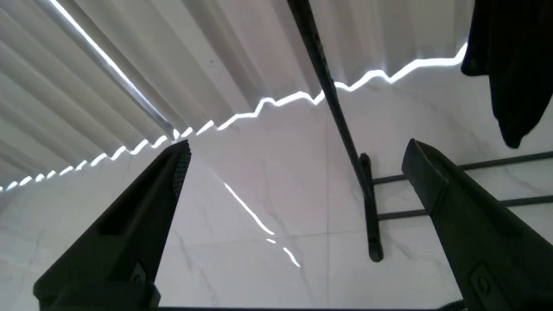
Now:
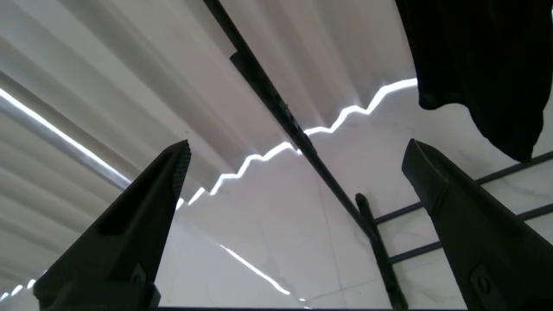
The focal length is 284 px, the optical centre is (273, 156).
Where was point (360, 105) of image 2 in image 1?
[386, 72]
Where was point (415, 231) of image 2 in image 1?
[407, 197]
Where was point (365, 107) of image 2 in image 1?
[390, 75]
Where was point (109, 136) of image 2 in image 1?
[134, 49]
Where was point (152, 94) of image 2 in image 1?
[185, 13]
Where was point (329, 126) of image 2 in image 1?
[350, 84]
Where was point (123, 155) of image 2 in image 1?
[144, 71]
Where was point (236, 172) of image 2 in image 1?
[253, 111]
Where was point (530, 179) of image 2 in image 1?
[528, 171]
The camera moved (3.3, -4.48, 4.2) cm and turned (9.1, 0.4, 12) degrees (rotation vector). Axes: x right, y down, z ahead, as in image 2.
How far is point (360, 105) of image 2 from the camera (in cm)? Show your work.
Same point in image 1: (386, 72)
Lens distortion: small
Corrected for the turn = (386, 72) rotated by (-9.1, -0.4, -12) degrees = (365, 99)
Parallax in y = 99 - 105 = -6 px, too small to triangulate
Depth ≈ 115.6 cm
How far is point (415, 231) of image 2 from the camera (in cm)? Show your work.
Same point in image 1: (407, 197)
Lens distortion: small
Corrected for the turn = (407, 197) rotated by (-9.1, -0.4, -12) degrees = (419, 214)
Parallax in y = 214 - 231 = -17 px
Pixels from centre = 214 - 156 = 58 px
Depth = (focal length × move down - pixels from centre × move ahead) / parallax = (284 × (-4.48) - 58 × 4.2) / (-17) = (-1272.32 - 243.6) / (-17) = -1515.92 / (-17) = 89.2 cm
